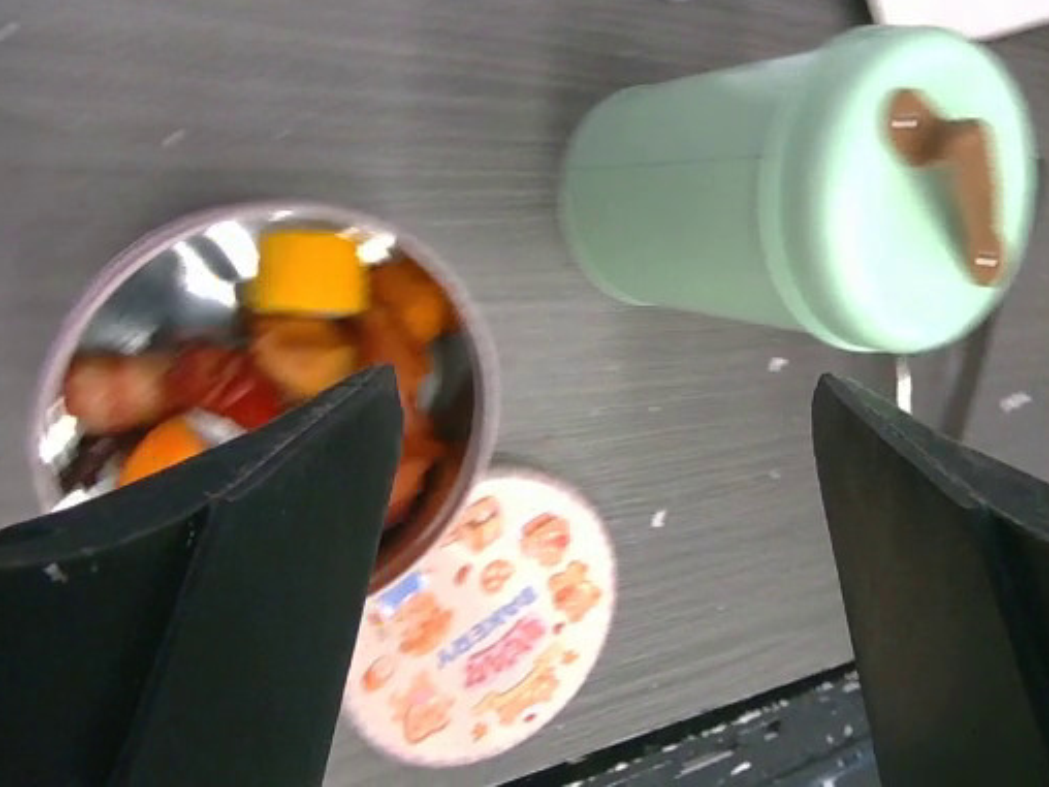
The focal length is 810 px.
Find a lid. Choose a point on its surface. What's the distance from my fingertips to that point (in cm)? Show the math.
Where the fingertips would meet: at (604, 387), depth ~ 14.9 cm
Lid: at (480, 643), depth ~ 34.8 cm
Forward = object depth - fingertip depth = 34.8 - 14.9 = 19.9 cm
Right of the fingertips ~ -5.7 cm
Down from the fingertips ~ 13.3 cm
Total distance = sqrt(forward**2 + right**2 + down**2) = sqrt(19.9**2 + (-5.7)**2 + 13.3**2) = 24.6 cm
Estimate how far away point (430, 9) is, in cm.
32.7
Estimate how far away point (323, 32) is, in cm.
30.6
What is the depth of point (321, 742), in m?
0.11
